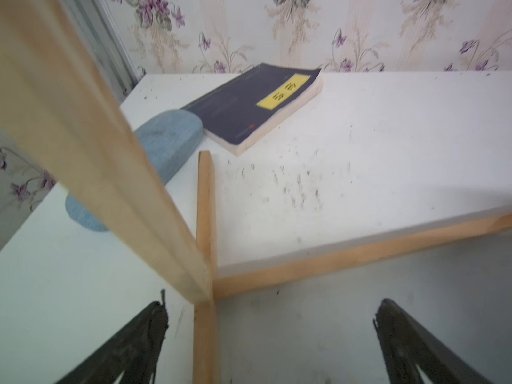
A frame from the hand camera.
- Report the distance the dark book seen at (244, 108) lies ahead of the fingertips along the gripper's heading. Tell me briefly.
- The axial distance from the jaws to the dark book seen at (244, 108) is 10.0in.
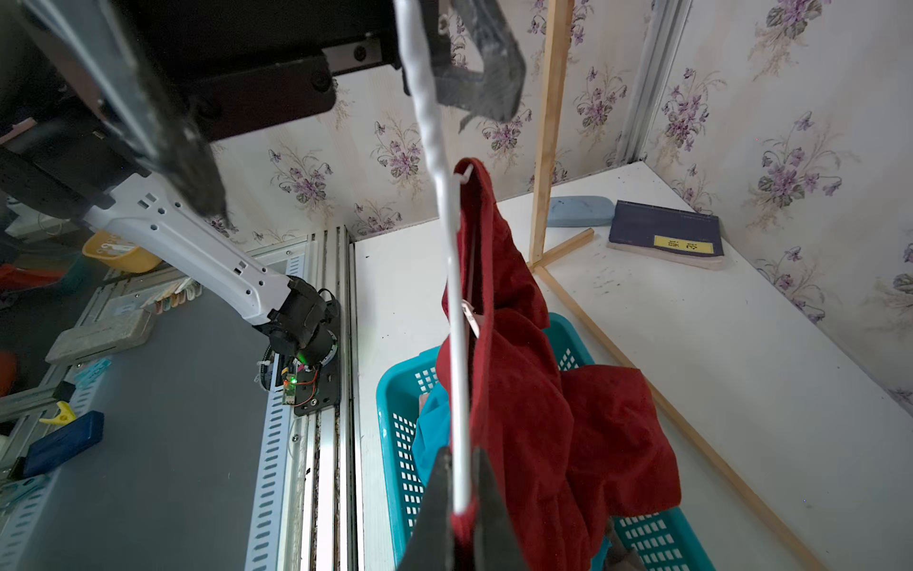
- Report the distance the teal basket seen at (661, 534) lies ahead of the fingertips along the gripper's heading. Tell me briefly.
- The axial distance from the jaws to the teal basket seen at (661, 534) is 4.5in.
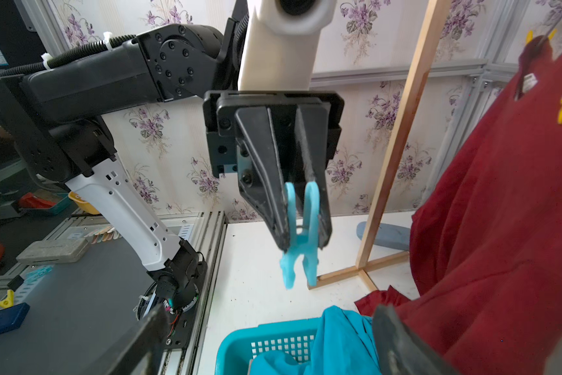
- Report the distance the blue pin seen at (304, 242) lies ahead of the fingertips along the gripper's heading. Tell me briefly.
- The axial distance from the jaws to the blue pin seen at (304, 242) is 1.1in.
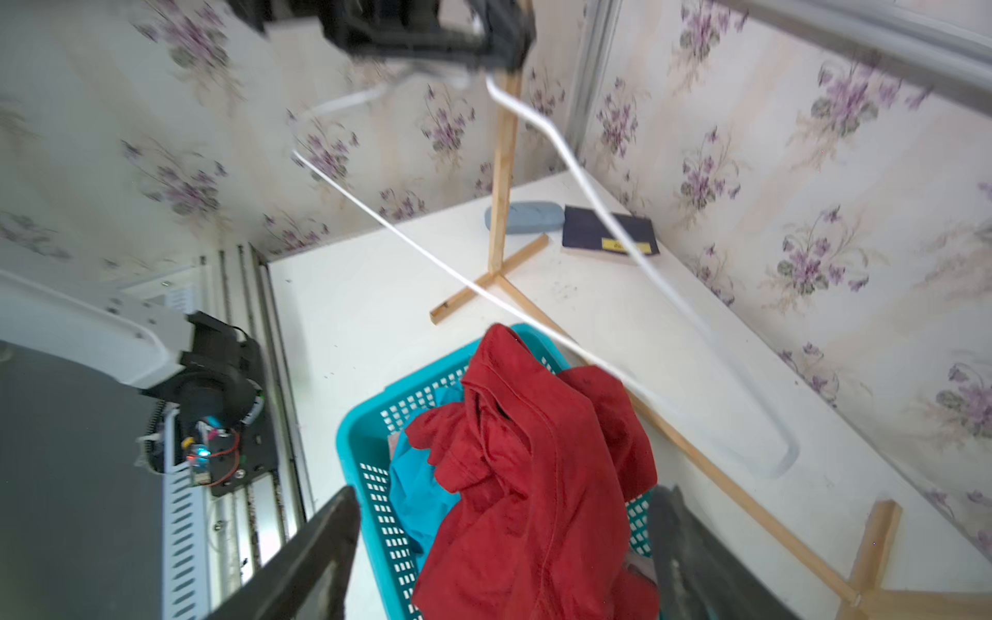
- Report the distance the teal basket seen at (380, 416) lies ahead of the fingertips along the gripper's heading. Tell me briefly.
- The axial distance from the jaws to the teal basket seen at (380, 416) is 9.2in.
